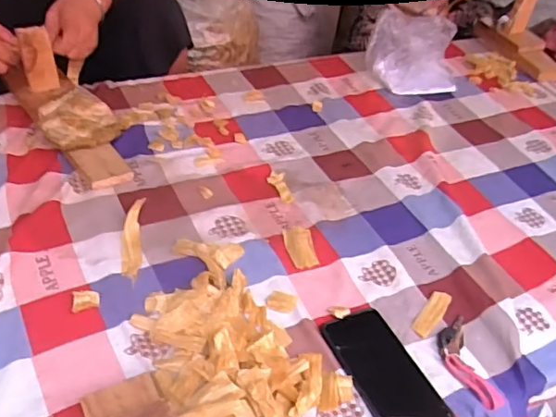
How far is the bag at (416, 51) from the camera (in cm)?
105.2
